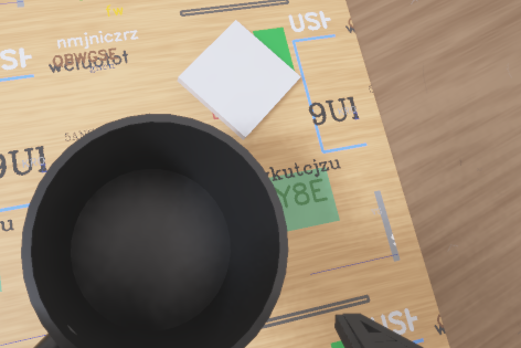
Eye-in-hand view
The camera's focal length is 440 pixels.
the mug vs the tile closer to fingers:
The mug
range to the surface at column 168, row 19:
10 inches
